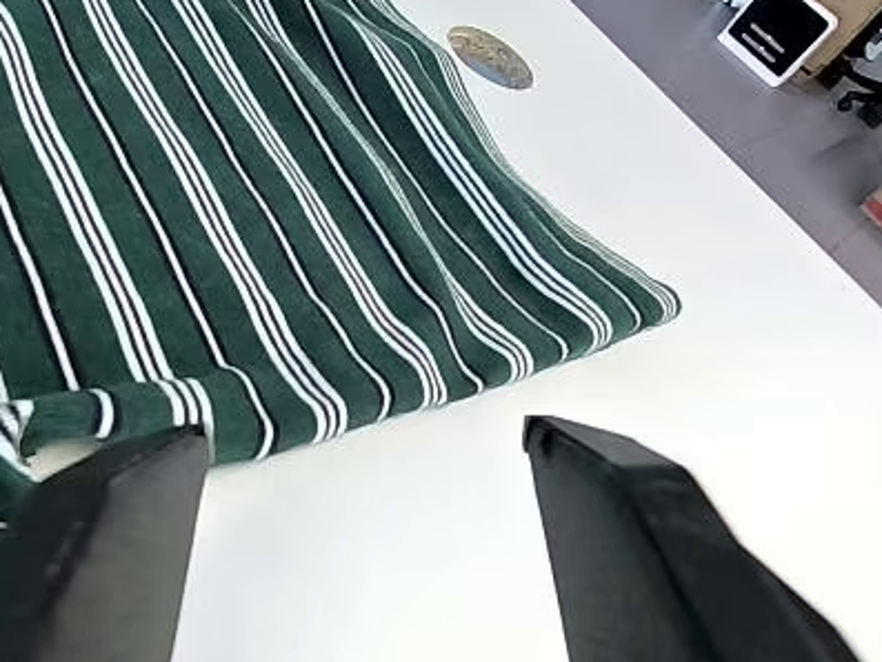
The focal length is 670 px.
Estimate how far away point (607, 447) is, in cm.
8.2
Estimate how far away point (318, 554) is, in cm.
16.6
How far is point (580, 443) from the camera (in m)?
0.09
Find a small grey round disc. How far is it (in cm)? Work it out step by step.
Position in the image: (492, 56)
Endpoints: (449, 30), (532, 85)
Size in the image = sqrt((532 - 449)^2 + (85 - 30)^2) = 100 px
Physical size: about 5.5 cm
Distance = focal length * physical size / size in the image = 670 * 5.5 / 100 = 36.9 cm
